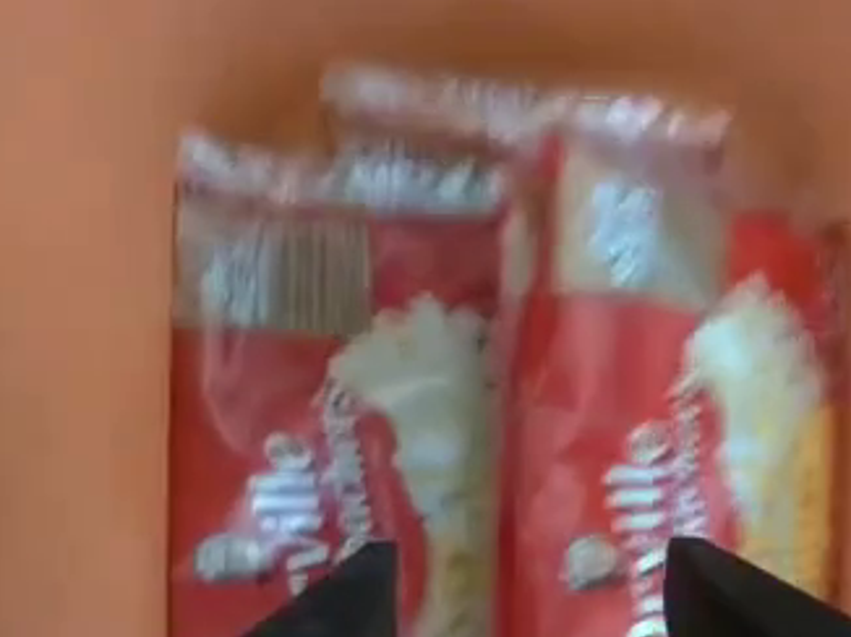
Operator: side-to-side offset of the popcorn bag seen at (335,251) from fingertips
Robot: 1.4 in to the left
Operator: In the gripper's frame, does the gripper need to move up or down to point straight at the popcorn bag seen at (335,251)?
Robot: up
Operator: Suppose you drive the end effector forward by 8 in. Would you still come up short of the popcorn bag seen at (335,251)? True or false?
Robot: false
